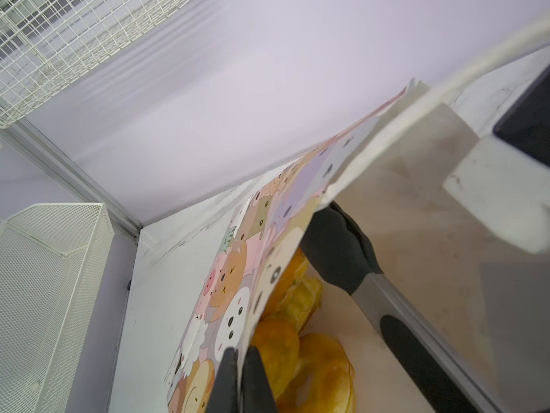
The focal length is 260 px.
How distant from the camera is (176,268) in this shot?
47.7 centimetres

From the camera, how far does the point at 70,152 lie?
1.526 feet

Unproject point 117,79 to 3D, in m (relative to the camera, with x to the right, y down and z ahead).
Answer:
(-0.254, -0.191, 0.403)

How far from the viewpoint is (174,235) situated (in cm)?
53.1

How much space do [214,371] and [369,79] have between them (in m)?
0.503

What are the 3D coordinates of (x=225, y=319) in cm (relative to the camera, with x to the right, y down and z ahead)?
(-2.5, 5.3, 12.9)

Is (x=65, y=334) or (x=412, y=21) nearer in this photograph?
(x=65, y=334)

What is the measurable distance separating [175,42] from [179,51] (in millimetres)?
13

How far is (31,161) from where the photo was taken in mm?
422

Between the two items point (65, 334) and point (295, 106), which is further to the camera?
point (295, 106)

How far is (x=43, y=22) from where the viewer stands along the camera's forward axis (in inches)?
12.68

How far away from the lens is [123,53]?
0.382m

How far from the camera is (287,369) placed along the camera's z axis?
23.3 centimetres

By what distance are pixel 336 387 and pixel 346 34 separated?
44.6 centimetres

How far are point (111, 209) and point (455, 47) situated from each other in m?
0.704

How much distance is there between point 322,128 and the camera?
21.10 inches

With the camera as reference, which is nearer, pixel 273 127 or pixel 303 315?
pixel 303 315

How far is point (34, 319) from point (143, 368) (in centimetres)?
16.6

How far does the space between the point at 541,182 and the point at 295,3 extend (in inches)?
16.32

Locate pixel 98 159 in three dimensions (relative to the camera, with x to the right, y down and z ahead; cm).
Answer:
(-34.7, -8.7, 48.4)

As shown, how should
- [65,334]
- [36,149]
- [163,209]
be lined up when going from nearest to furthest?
1. [65,334]
2. [36,149]
3. [163,209]

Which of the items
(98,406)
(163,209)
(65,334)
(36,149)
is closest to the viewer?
(65,334)

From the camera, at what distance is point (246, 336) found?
3.22 inches
